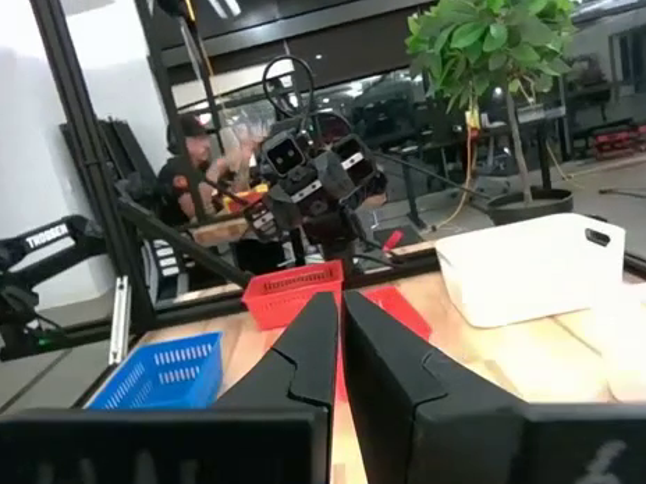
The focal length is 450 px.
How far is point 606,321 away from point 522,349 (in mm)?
118

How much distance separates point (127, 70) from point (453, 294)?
439.2cm

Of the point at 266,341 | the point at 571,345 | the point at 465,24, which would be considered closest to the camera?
the point at 571,345

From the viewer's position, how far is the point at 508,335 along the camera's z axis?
1.707 feet

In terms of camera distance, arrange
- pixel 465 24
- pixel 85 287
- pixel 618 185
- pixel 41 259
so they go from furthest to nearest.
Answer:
pixel 618 185, pixel 85 287, pixel 41 259, pixel 465 24

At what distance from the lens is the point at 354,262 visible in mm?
796

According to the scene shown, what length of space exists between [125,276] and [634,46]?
5.570m

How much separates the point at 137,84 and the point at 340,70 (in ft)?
6.419

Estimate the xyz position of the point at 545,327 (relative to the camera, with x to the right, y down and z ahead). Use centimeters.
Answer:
(24.8, 9.6, 52.0)

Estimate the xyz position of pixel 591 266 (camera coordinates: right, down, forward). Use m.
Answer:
(0.300, 0.027, 0.523)

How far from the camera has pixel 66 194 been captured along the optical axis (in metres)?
3.906

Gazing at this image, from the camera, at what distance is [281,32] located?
14.860 feet

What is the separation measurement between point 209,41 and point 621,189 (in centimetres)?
409.6

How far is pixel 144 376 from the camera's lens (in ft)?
1.811

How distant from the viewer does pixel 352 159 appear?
0.596 metres

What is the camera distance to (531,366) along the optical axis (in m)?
0.454

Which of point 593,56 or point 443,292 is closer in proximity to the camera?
point 443,292

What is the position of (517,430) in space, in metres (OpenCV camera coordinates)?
(0.017, 0.016, 0.040)

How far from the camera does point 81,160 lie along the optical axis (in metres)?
0.722

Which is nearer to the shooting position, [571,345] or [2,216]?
[571,345]

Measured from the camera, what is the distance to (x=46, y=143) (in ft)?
12.588

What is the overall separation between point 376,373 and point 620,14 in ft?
19.260
